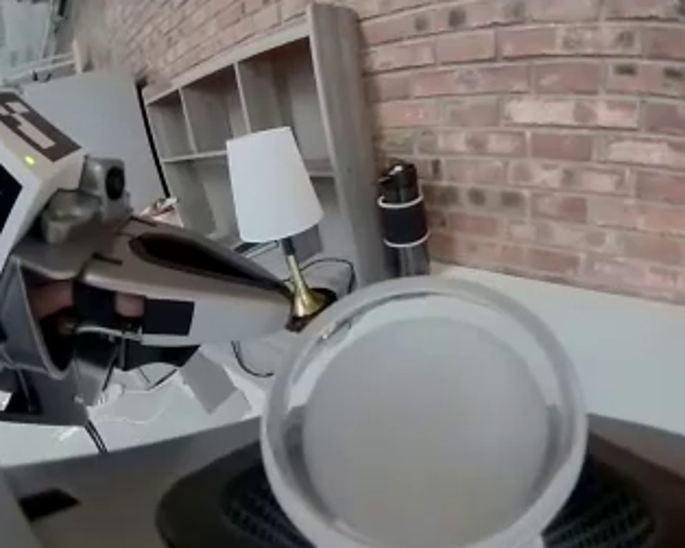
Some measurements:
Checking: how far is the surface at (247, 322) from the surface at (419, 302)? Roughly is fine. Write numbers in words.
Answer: One hundred twenty-nine millimetres
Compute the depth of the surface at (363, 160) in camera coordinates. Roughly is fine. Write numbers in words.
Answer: Six hundred ninety-nine millimetres
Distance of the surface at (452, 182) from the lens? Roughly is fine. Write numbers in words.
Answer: Six hundred thirty-nine millimetres
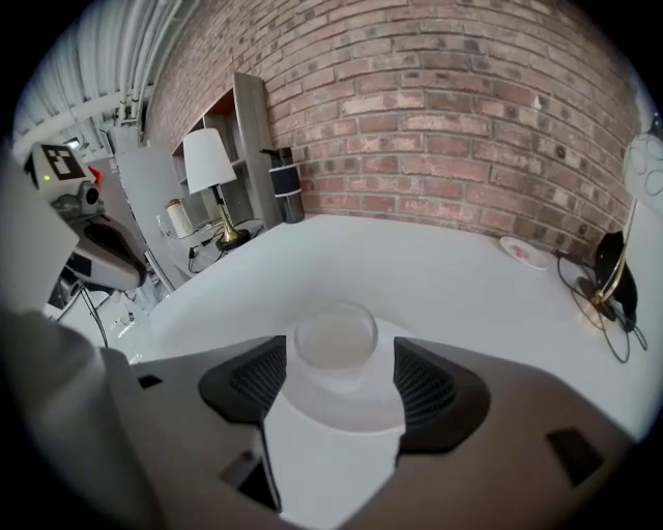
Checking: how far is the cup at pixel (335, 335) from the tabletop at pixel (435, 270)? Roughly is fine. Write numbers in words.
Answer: Two hundred twenty millimetres
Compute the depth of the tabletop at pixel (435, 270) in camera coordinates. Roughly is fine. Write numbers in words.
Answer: Two hundred sixty-six millimetres
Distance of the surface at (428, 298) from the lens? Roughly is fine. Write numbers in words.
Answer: Two hundred seventeen millimetres
